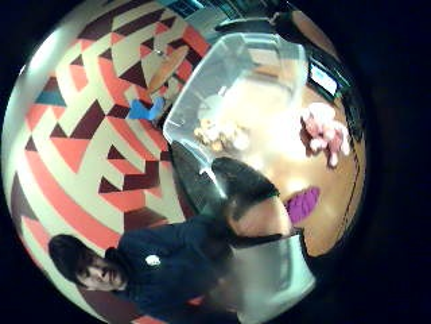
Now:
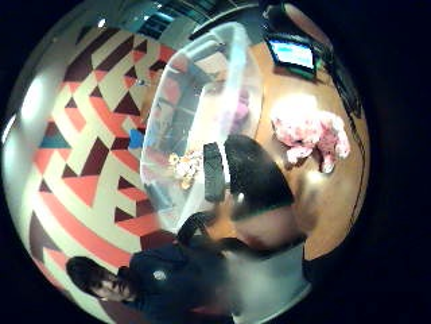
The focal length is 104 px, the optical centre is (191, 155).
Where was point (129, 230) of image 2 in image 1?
[114, 204]
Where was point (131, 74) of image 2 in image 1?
[148, 45]
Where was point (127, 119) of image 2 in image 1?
[131, 88]
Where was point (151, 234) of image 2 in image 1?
[136, 211]
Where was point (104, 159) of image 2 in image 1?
[98, 124]
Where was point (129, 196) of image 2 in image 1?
[119, 168]
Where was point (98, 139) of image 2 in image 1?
[97, 103]
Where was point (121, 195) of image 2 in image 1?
[110, 165]
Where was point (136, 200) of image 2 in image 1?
[125, 173]
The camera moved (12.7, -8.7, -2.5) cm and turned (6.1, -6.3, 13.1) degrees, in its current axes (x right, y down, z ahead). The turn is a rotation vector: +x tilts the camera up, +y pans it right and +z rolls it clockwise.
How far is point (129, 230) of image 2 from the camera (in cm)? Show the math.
Same point in image 1: (114, 204)
Lens distortion: too large to triangulate
Depth by eye: about 90.8 cm
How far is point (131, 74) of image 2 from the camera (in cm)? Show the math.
Same point in image 1: (148, 45)
Lens distortion: too large to triangulate
Depth by eye: about 169.6 cm
